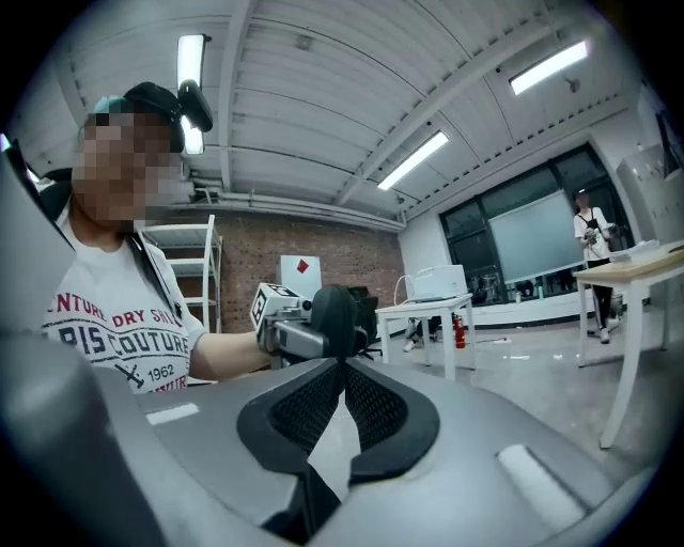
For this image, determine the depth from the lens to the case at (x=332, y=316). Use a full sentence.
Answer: Looking through the camera, the case at (x=332, y=316) is about 18.7 cm away.
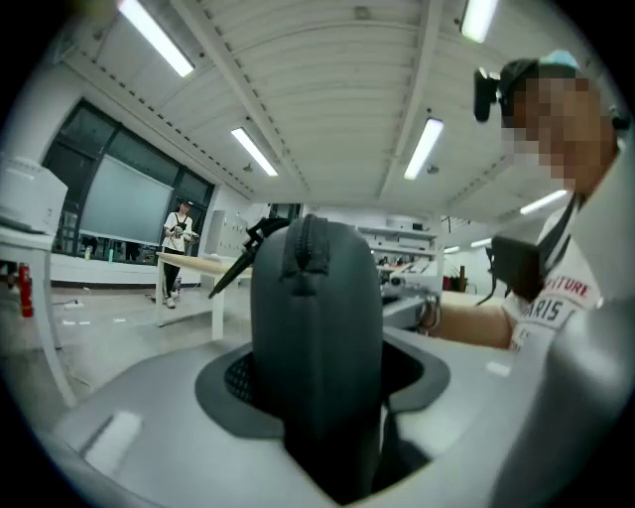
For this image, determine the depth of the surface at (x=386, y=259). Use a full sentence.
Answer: Looking through the camera, the surface at (x=386, y=259) is about 334.3 cm away.
